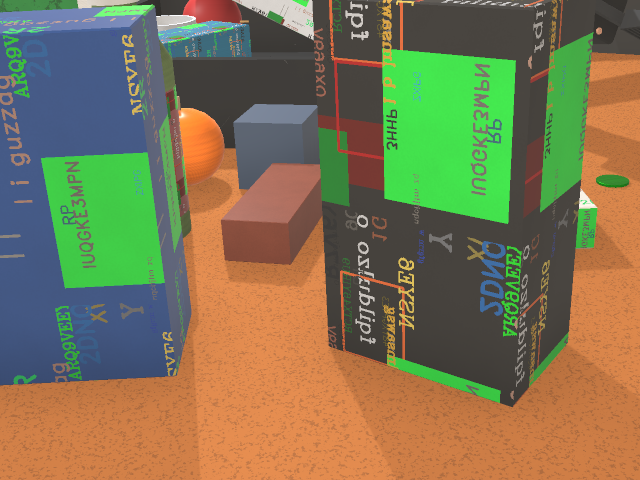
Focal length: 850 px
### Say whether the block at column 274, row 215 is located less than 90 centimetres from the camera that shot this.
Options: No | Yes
Yes

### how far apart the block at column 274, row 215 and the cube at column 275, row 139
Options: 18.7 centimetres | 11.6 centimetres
11.6 centimetres

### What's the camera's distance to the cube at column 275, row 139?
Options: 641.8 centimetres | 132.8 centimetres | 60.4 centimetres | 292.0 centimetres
60.4 centimetres

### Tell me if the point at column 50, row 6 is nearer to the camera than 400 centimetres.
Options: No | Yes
Yes

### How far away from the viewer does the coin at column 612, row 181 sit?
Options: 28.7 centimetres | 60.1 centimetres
60.1 centimetres

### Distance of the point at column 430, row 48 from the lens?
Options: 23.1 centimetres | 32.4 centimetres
32.4 centimetres

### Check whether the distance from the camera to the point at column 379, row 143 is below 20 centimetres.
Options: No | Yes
No

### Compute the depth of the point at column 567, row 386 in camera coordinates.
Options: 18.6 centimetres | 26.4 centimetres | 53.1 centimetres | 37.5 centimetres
37.5 centimetres

